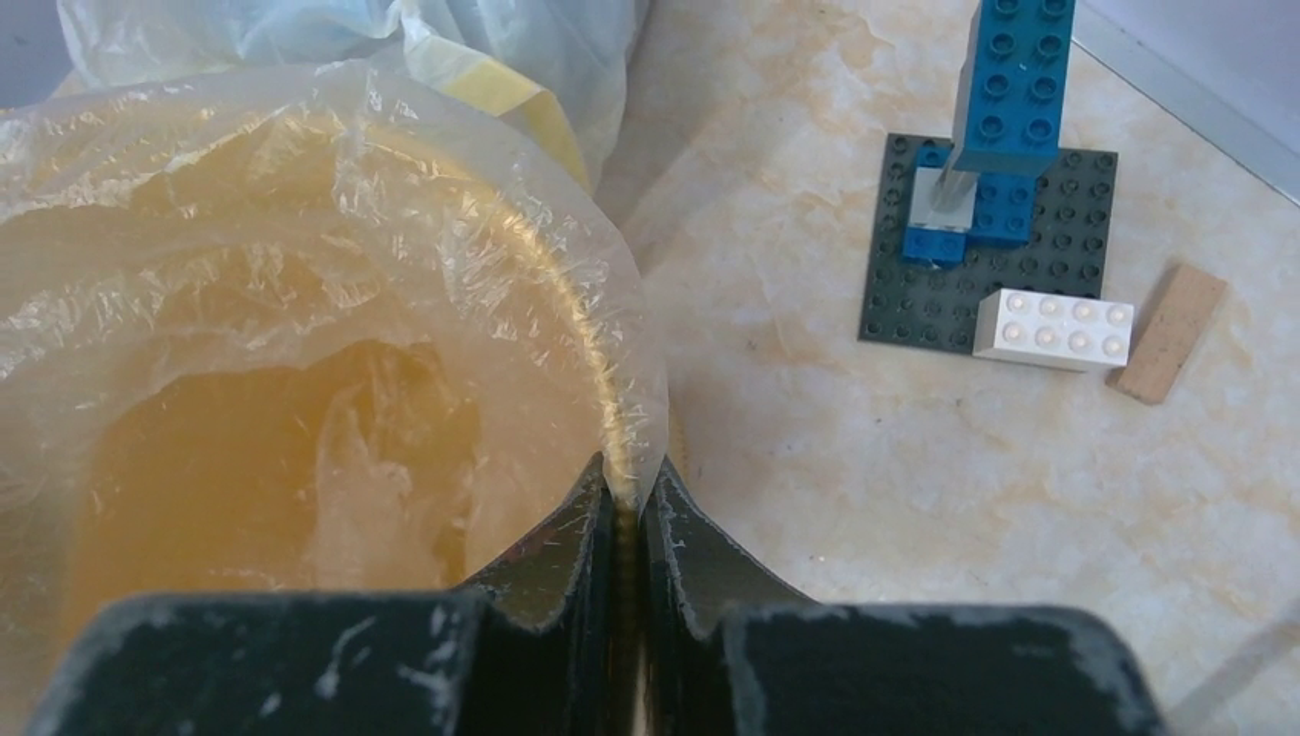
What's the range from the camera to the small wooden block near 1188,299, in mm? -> About 359 mm
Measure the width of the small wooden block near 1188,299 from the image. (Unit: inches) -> About 1.1 in
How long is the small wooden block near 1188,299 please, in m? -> About 0.079 m
